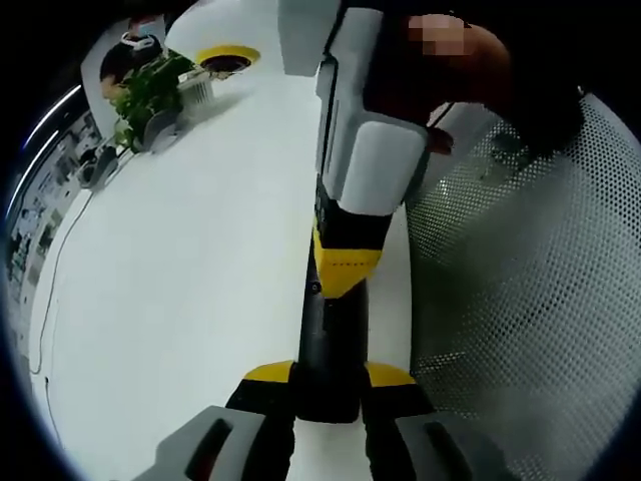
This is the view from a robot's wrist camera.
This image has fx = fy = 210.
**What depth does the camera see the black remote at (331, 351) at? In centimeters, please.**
about 10.4 cm

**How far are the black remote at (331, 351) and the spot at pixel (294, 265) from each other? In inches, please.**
about 2.9 in

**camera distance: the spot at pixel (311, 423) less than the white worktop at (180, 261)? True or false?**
true

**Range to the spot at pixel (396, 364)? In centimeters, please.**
about 12.1 cm

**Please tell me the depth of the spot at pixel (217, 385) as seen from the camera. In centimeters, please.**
about 11.1 cm

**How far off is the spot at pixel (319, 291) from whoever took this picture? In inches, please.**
about 5.2 in

